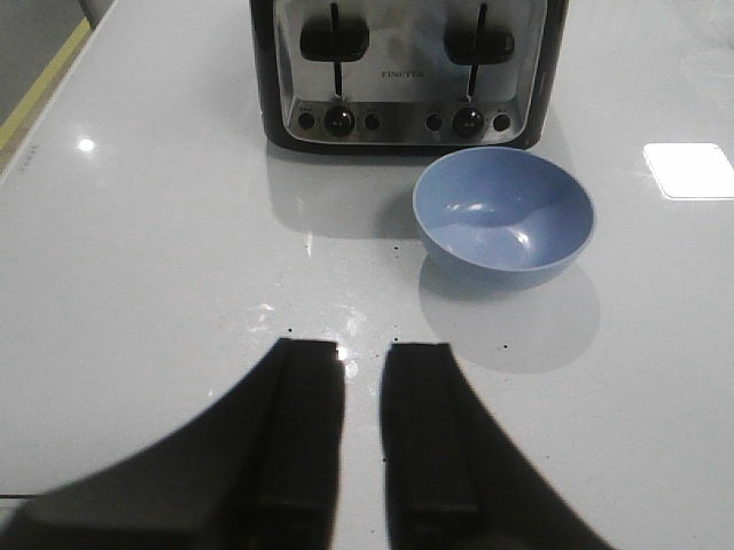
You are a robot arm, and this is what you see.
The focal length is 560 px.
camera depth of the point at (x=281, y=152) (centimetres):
55.7
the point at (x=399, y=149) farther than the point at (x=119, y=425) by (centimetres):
15.5
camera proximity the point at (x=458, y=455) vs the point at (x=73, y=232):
point at (x=458, y=455)
